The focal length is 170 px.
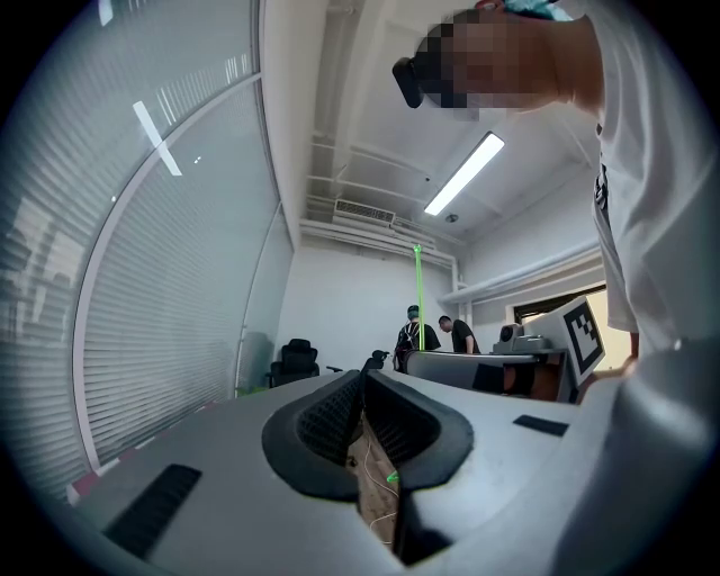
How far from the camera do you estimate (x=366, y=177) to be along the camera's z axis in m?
2.282

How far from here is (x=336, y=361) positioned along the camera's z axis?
2.392 metres

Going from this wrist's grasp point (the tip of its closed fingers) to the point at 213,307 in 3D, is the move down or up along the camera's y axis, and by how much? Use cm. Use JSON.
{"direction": "down", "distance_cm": 6.3}

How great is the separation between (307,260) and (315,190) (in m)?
1.202

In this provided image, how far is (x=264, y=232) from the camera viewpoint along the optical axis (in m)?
1.297

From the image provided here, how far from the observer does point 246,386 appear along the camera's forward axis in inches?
47.07

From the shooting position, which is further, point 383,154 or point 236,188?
point 383,154

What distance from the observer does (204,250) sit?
0.618m

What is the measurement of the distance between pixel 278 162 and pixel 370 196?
175.7cm

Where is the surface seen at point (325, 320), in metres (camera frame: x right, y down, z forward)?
(-0.516, 0.515, 2.514)

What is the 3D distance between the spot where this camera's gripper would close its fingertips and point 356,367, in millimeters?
2612

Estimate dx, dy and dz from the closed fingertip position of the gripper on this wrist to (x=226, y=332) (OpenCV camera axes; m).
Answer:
(-0.858, 0.242, 0.789)

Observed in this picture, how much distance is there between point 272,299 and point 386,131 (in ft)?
7.963

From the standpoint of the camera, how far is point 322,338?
243.4cm

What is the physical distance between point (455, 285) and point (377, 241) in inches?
60.87

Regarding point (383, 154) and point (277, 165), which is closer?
point (277, 165)

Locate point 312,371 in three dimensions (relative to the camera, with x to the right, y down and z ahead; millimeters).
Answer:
(-481, 872, 1577)

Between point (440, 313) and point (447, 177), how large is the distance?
2347mm

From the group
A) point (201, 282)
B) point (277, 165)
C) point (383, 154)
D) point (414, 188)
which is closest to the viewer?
point (201, 282)

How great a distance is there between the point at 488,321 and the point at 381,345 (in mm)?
1834

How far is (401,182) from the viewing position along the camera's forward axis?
228.3cm

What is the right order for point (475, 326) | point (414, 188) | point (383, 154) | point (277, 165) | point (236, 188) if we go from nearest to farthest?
point (236, 188)
point (277, 165)
point (383, 154)
point (414, 188)
point (475, 326)

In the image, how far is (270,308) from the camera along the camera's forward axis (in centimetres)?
176.5

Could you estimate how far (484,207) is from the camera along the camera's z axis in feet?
7.363

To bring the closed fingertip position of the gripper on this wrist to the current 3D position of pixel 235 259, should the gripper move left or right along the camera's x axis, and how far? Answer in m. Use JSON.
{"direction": "left", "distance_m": 0.793}

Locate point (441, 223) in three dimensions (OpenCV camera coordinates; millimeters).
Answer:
(1504, -1161, 2813)
